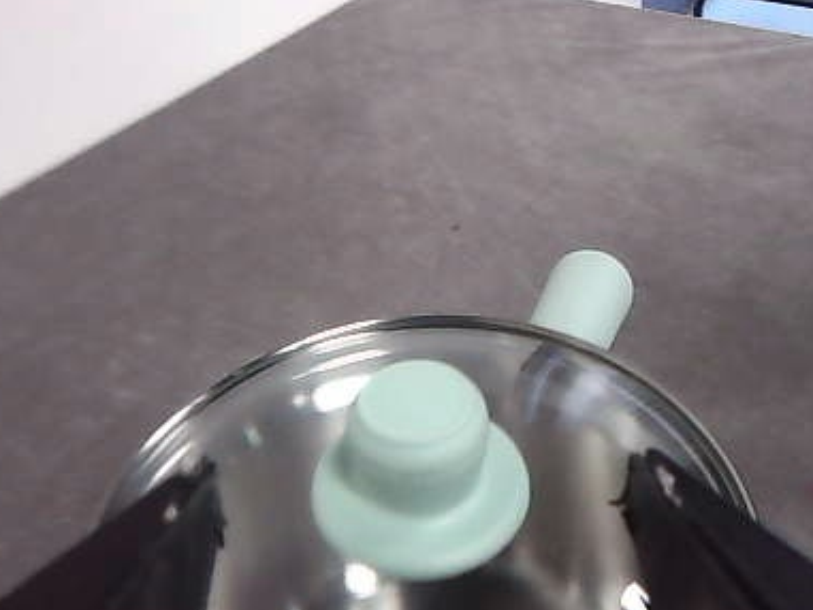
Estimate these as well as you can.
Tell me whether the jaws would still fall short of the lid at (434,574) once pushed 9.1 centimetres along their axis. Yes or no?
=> No.
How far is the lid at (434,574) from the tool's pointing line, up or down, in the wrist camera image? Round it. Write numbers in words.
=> Down by seven centimetres.
